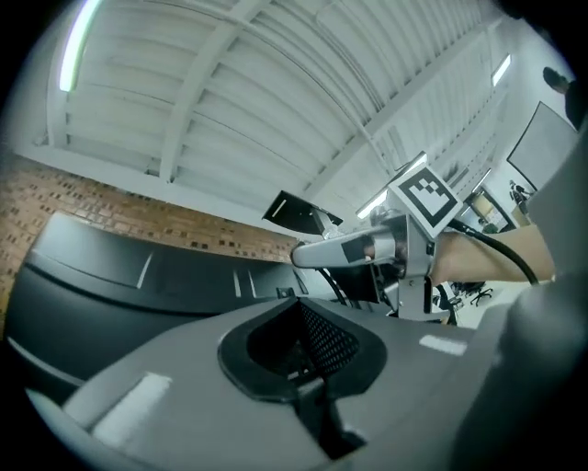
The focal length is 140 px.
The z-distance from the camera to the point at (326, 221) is 33.5 cm.
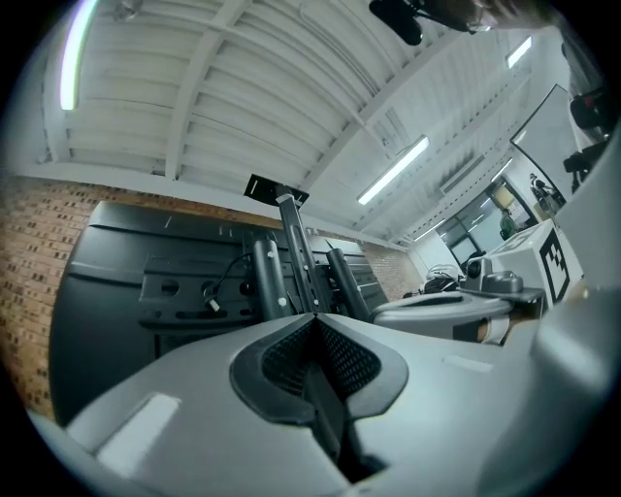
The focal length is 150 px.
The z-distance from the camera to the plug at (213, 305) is 21.6 cm.
